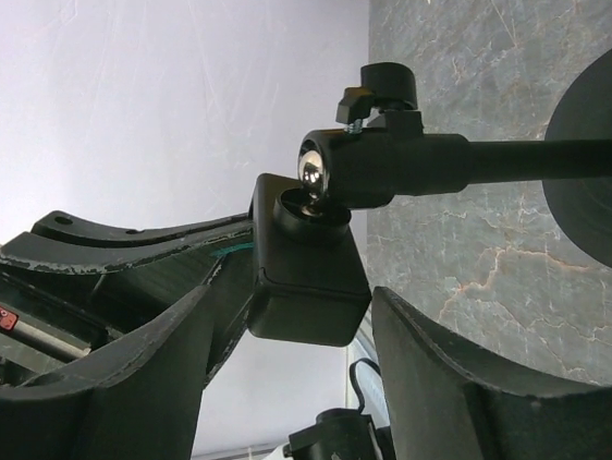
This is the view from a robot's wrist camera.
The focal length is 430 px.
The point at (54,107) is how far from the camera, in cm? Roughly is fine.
Around 54 cm.
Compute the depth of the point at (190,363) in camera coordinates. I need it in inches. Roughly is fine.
4 in or so.
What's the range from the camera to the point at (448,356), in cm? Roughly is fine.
8 cm.
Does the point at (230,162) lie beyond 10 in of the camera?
yes
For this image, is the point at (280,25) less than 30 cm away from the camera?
no
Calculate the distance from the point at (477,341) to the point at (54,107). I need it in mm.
About 561 mm.
